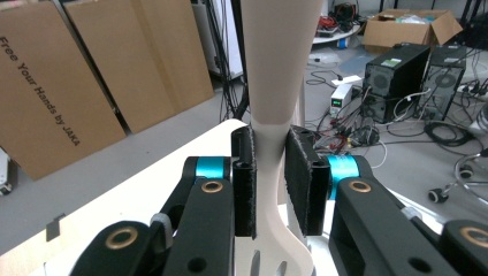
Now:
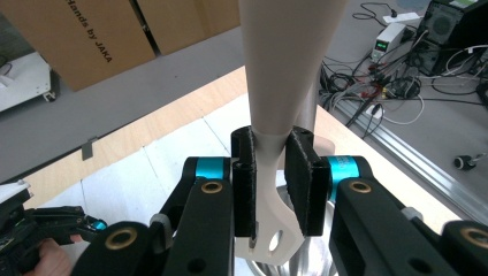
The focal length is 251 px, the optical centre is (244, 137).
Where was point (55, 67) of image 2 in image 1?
[16, 156]
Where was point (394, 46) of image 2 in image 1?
[347, 102]
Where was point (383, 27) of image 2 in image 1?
[334, 88]
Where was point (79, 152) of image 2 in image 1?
[43, 233]
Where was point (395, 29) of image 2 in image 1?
[344, 88]
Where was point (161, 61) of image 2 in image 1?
[132, 139]
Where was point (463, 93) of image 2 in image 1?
[415, 134]
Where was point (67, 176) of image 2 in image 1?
[25, 264]
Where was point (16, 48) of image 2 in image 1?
out of view
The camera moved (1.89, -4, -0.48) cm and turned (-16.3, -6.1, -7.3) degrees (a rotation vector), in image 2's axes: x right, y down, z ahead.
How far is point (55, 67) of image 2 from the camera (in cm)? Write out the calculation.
In image 1: (16, 156)
Lens distortion: small
Without the rotation = (16, 156) rotated by (16.3, 6.1, 7.3) degrees = (58, 59)
Shift in y = 59 - 67 = -8 px, too small to triangulate
Depth by eye ≈ 157.3 cm
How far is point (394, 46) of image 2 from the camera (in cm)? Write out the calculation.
In image 1: (347, 102)
Lens distortion: small
Without the rotation = (347, 102) rotated by (16.3, 6.1, 7.3) degrees = (399, 38)
Shift in y = 38 - 46 = -8 px, too small to triangulate
Depth by eye ≈ 142.4 cm
